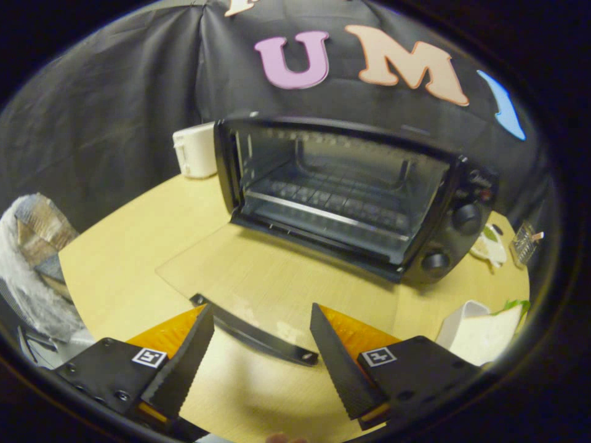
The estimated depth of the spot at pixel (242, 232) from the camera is 12 inches.
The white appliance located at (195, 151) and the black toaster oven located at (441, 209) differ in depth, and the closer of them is the black toaster oven.
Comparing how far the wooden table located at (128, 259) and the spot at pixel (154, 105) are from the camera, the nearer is the wooden table located at (128, 259).
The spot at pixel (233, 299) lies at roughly 8 inches from the camera.
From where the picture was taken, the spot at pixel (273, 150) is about 12 inches away.
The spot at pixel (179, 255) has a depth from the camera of 11 inches.
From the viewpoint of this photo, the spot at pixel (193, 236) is 12 inches away.
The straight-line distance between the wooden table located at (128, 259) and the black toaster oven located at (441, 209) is 17 inches.
